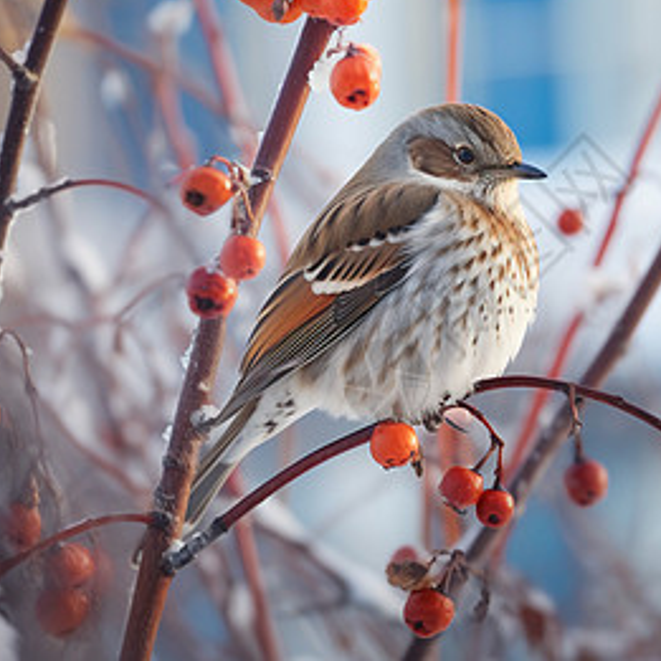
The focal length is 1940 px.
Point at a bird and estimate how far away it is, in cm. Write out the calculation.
Location: (393, 292)
Edge pixels: (186, 525), (515, 140)
Size in the image = √((515 − 186)² + (525 − 140)²) = 506 px
True size ≈ 14.5 cm
Depth = focal length × true size ÷ size in the image = 1940 × 14.5 ÷ 506 = 55.6 cm
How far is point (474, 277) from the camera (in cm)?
56.6
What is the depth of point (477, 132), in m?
0.553
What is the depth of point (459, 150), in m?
0.564
